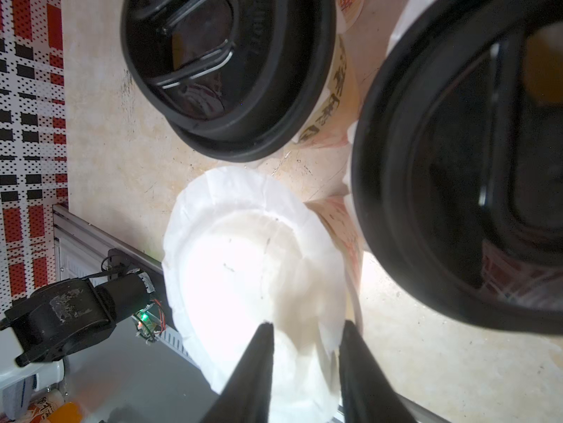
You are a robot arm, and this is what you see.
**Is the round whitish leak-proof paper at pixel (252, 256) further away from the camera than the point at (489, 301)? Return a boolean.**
True

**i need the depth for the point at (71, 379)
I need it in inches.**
Roughly 26.3 in

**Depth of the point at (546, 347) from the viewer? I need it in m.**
Roughly 0.190 m

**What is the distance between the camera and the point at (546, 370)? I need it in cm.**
Roughly 19.2 cm

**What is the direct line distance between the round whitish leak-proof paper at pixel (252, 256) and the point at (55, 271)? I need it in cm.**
Roughly 71.6 cm

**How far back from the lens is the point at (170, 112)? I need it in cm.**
Roughly 9.9 cm

